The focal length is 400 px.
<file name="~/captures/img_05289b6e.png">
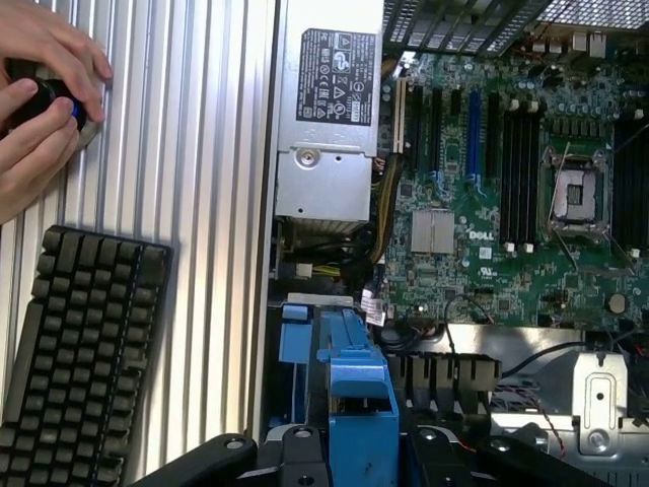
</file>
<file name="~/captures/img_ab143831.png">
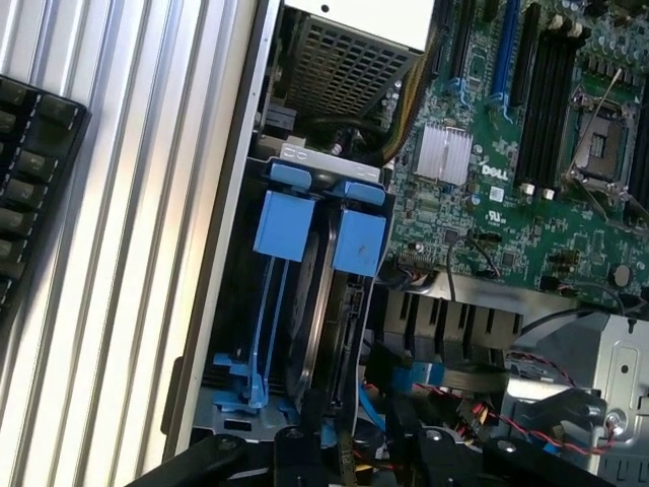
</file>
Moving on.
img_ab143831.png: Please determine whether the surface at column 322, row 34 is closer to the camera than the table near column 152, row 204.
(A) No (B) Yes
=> B
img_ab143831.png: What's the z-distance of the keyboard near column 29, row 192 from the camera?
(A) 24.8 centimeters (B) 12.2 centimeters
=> A
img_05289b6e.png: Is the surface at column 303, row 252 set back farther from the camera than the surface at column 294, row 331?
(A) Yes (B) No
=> A
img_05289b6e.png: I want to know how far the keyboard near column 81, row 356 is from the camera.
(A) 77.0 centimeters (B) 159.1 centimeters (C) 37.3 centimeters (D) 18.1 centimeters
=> C
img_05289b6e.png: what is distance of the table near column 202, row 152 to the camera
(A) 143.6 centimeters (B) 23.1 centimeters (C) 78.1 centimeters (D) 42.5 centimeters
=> D
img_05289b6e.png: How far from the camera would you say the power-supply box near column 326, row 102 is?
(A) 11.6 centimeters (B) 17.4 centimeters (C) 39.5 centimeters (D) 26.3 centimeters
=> D
